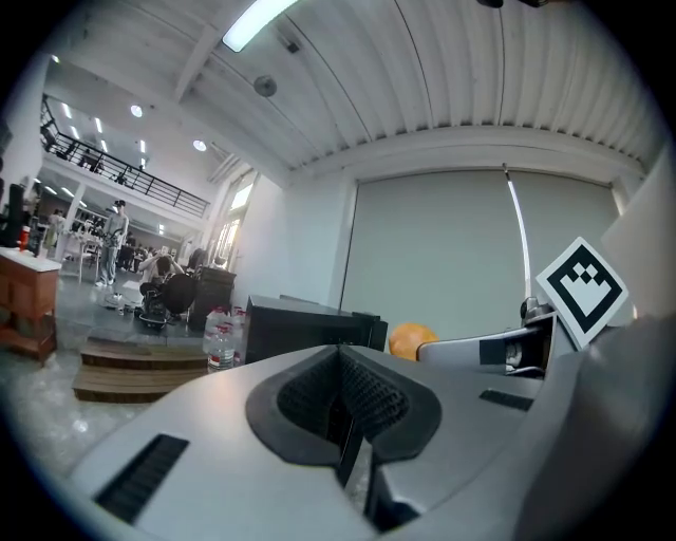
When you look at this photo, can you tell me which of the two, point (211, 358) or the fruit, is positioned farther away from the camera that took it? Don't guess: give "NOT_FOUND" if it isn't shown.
point (211, 358)
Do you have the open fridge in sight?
No.
